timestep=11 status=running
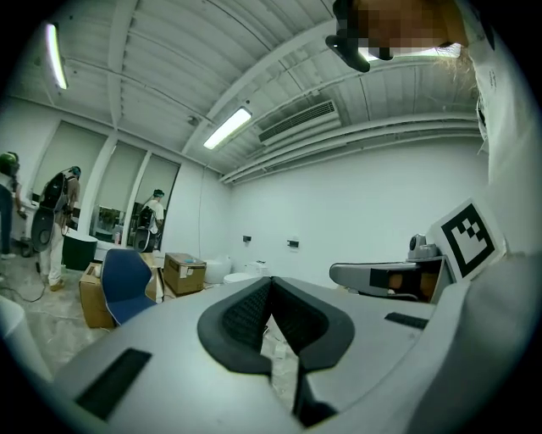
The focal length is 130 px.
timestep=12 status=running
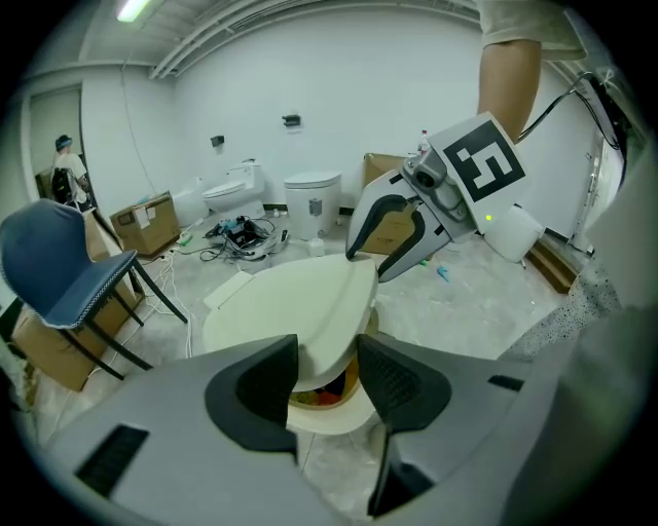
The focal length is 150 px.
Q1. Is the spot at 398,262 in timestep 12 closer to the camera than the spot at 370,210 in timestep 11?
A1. Yes

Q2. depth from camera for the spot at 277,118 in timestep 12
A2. 4.5 ft

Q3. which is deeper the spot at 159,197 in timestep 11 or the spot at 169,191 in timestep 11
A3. The spot at 169,191 in timestep 11

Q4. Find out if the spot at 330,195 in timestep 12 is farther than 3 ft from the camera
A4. Yes

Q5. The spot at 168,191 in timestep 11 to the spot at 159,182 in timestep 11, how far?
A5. 1.0 ft

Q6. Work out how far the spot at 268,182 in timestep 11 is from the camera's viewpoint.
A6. 9.1 ft

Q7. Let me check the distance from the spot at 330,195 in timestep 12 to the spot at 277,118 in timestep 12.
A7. 4.1 ft

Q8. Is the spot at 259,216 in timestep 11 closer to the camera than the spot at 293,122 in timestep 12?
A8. No

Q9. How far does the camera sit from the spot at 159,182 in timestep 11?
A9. 7.8 ft

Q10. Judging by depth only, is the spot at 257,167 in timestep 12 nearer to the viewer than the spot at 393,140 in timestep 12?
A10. No

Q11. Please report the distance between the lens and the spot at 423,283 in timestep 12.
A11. 2.8 ft

